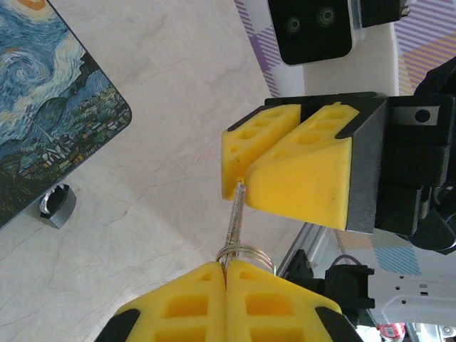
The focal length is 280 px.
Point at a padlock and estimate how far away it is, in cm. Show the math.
Position in the image: (58, 205)
Edges: (46, 219), (70, 188)
Span in the image = sqrt((70 - 46)^2 + (219 - 188)^2) = 39 px
True span ≈ 3.0 cm
Depth = focal length * true span / span in the image = 280 * 3.0 / 39 = 21.5 cm
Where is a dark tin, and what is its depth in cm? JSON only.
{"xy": [43, 107], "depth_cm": 18.8}
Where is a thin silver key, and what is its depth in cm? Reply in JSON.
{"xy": [235, 221], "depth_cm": 9.7}
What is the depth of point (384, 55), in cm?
14.0
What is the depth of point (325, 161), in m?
0.095
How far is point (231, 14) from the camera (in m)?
0.574
